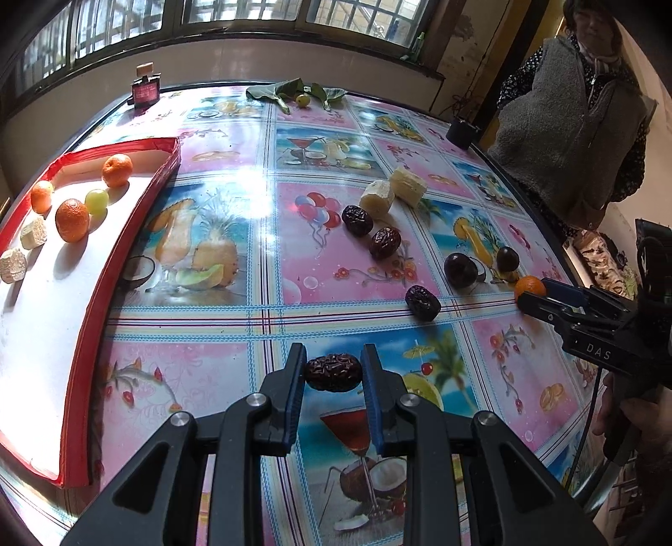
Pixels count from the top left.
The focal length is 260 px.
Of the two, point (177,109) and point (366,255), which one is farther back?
point (177,109)

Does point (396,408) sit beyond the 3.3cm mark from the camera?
yes

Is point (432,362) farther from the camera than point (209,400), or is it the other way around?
point (432,362)

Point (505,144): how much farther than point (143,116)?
28.7cm

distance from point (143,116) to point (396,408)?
51.5cm

